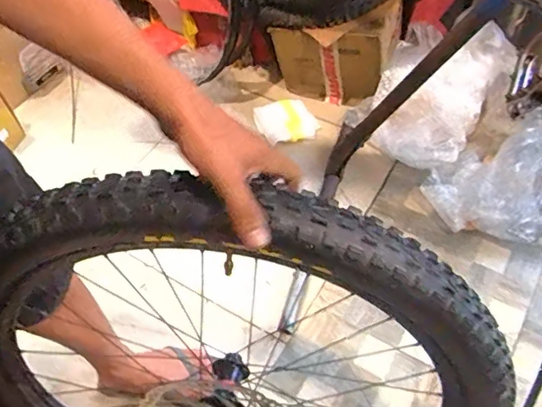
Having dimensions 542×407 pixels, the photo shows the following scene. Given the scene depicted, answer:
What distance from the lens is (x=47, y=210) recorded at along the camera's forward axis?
476 millimetres

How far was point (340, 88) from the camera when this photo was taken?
1.423 metres

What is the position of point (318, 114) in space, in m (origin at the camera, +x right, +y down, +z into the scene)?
(0.135, -0.251, 1.436)

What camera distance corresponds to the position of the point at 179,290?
3.847ft

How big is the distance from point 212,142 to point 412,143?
38.47 inches

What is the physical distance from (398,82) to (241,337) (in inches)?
29.92

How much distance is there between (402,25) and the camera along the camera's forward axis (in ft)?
4.762

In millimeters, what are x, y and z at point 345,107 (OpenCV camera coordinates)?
(207, -269, 1425)

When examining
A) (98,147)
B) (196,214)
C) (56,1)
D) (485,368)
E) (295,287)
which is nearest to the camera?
(56,1)

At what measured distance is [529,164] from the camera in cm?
112.0

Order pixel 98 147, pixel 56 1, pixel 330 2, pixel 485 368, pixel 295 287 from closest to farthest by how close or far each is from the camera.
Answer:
pixel 56 1 → pixel 485 368 → pixel 295 287 → pixel 330 2 → pixel 98 147

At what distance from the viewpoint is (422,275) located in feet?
1.483

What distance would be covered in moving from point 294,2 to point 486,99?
54.9 centimetres

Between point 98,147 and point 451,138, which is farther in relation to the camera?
point 98,147

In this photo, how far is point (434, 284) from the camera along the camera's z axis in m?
0.455

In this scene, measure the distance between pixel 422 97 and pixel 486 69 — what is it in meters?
0.182

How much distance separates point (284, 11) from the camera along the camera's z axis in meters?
1.282

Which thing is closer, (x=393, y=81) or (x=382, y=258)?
(x=382, y=258)

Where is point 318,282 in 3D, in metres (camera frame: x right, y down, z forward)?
(0.102, 0.172, 1.111)

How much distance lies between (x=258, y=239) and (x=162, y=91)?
0.446 feet

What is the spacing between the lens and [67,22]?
1.224 feet

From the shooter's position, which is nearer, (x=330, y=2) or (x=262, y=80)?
(x=330, y=2)

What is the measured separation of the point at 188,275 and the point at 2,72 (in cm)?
79.0
